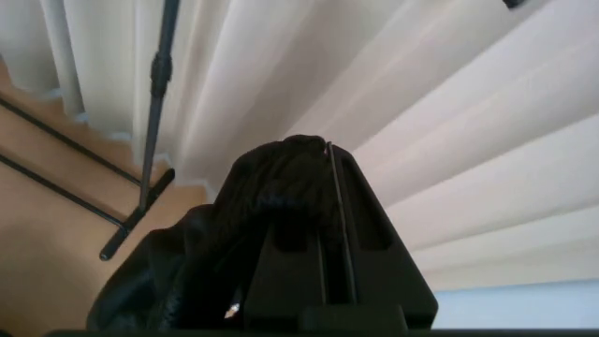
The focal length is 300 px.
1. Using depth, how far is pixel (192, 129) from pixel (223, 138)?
113 mm
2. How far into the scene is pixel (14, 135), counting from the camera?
1028 mm
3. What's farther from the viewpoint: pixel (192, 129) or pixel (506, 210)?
pixel (192, 129)
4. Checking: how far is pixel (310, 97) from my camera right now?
636 mm
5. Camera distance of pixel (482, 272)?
852 mm
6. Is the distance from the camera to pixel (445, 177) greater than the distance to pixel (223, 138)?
no
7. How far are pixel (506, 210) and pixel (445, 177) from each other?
143 mm
